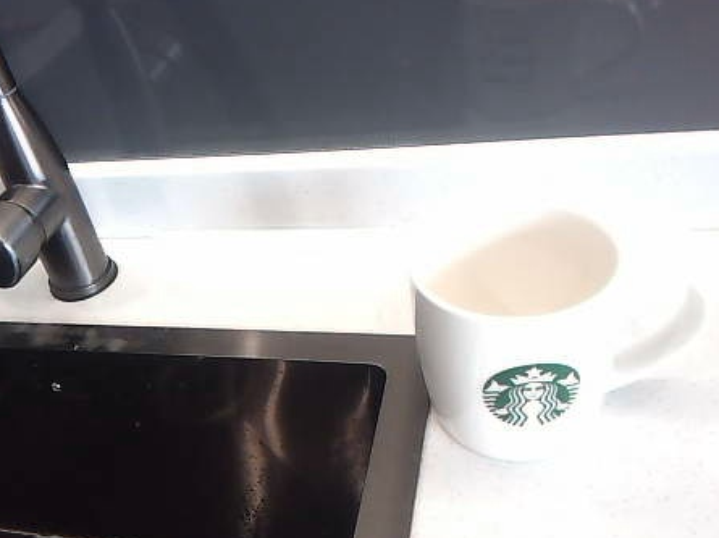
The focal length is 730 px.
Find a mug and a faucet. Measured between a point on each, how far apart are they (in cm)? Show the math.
Mug: at (516, 390), depth ≈ 30.2 cm
Faucet: at (37, 220), depth ≈ 44.6 cm
Offset across the image ≈ 25.8 cm
Depth offset = 44.6 − 30.2 = 14.4 cm
Total distance = √(offset across the image² + depth offset²) = √(25.8² + 14.4²) = 29.5 cm
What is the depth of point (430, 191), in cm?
47.0
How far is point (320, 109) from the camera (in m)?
0.47
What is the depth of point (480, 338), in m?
0.29
